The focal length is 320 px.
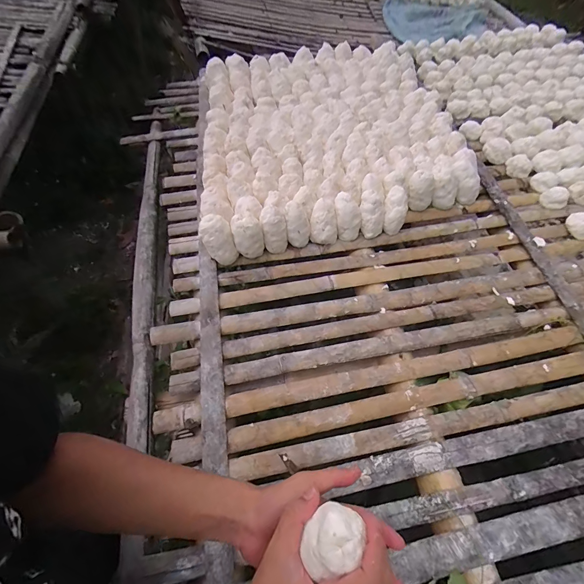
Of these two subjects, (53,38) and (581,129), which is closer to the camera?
(581,129)

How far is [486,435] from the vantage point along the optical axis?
2.050ft

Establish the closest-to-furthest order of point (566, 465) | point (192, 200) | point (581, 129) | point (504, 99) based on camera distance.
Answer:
point (566, 465) → point (192, 200) → point (581, 129) → point (504, 99)

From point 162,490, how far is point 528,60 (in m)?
1.850

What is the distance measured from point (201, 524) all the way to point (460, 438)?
20.17 inches

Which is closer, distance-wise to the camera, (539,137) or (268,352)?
(268,352)

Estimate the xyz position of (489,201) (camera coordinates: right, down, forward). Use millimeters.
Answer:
(598, -274, 967)

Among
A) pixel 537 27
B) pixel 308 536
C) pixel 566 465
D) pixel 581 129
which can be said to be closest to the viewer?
pixel 308 536

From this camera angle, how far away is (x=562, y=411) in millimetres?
657

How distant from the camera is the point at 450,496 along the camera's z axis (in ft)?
1.879

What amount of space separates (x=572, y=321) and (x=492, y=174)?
524 mm

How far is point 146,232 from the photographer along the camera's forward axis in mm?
868

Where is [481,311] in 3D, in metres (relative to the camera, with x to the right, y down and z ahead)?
(0.457, 0.048, 0.772)

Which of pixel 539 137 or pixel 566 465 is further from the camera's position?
pixel 539 137

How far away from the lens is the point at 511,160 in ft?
3.353

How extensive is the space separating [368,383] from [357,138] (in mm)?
747

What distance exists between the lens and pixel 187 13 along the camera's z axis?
5.360 feet

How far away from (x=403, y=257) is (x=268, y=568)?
2.423 ft

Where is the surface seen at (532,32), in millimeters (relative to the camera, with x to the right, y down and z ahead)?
(1053, -1137, 1400)

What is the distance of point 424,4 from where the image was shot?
196.6 centimetres

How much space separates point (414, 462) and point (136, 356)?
23.54 inches

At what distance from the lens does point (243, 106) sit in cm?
108.6

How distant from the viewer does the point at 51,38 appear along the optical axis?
140.4 centimetres
